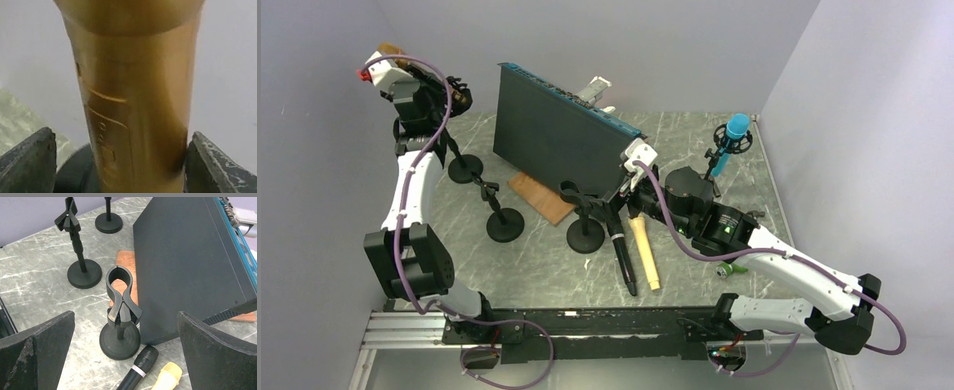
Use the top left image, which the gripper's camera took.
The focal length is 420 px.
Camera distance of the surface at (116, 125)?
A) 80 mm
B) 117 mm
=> B
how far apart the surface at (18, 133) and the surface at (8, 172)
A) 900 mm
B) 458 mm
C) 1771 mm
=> B
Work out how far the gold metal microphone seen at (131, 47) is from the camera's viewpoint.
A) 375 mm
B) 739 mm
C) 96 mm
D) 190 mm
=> C
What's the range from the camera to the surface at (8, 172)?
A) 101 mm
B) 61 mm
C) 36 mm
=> A
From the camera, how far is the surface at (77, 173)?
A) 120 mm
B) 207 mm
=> B
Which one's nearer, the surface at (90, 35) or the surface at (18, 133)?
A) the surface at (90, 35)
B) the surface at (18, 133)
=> A
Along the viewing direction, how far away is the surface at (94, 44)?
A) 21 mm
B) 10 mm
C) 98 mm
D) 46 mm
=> C
